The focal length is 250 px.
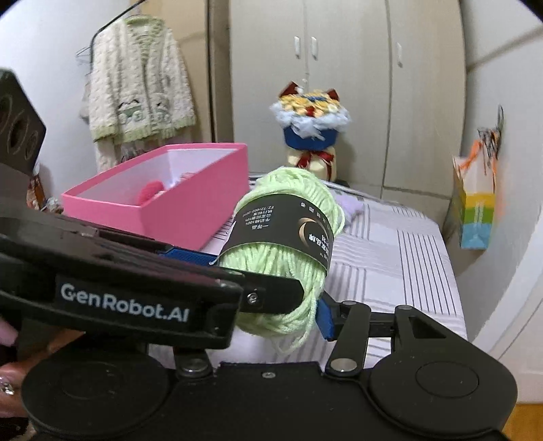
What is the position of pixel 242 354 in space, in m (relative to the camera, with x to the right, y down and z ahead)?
(-0.024, 0.110, 0.215)

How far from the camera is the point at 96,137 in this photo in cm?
82.6

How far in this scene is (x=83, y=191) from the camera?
0.328m

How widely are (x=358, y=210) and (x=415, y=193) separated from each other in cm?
76.9

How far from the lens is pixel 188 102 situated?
111.3 cm

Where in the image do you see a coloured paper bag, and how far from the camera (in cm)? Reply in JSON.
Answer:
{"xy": [475, 203], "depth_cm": 52.2}

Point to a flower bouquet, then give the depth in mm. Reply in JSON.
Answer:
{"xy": [310, 132], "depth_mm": 767}

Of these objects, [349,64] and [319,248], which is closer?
[319,248]

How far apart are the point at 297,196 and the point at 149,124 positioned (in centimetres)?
112.6

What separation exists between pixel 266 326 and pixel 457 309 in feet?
0.898

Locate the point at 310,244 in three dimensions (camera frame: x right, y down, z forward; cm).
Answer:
(2.2, 0.5, 13.0)

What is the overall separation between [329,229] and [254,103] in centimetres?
105.9

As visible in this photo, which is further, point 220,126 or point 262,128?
point 220,126

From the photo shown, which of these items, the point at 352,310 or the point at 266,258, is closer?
the point at 352,310

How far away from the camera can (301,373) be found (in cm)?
5.5

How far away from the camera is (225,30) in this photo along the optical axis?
3.449ft

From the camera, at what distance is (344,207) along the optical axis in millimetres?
406

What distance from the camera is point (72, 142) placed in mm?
1154

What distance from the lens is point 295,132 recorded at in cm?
78.3
